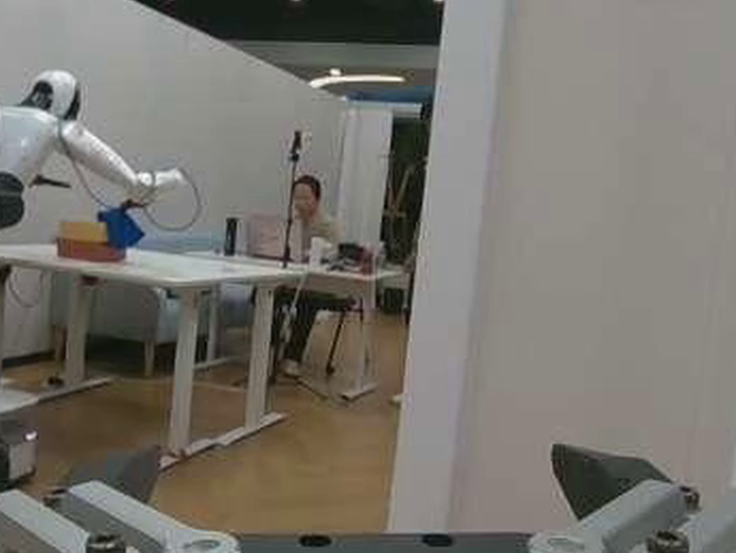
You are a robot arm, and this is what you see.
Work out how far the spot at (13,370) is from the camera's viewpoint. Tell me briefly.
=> 4.15 metres.
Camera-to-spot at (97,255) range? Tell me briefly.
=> Somewhere near 3.20 metres.
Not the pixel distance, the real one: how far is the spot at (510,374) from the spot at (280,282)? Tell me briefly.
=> Best guess: 3.13 metres.
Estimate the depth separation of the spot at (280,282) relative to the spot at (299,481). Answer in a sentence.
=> The spot at (280,282) sits 0.62 metres further back.
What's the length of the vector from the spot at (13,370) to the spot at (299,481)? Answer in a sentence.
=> It's about 1.83 metres.
